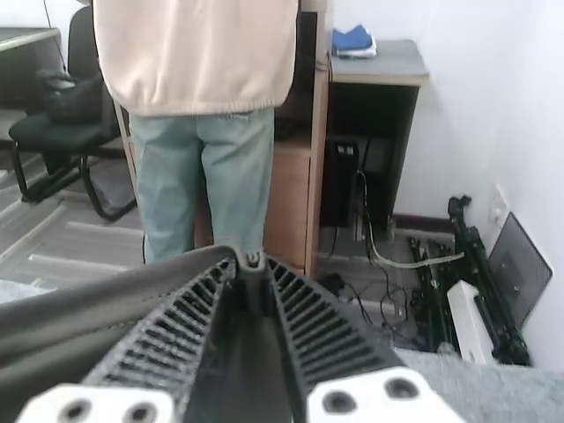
[INFO] range to the spot at [446, 18]: 1.40 meters
[INFO] the spot at [503, 95] to the spot at [131, 158] dist: 1.28 meters
[INFO] the spot at [131, 158]/the spot at [376, 392] farther from lens: the spot at [131, 158]
[INFO] point-to-point distance the spot at [335, 169]–the spot at [376, 392]: 1.60 meters
[INFO] the spot at [503, 95] distance from lens: 1.43 meters
[INFO] the spot at [14, 194] vs the spot at [18, 244] farther: the spot at [14, 194]
[INFO] camera-to-spot at [335, 169] distance: 1.65 meters
[INFO] Euclidean the spot at [446, 18]–the spot at [18, 244]: 1.81 meters
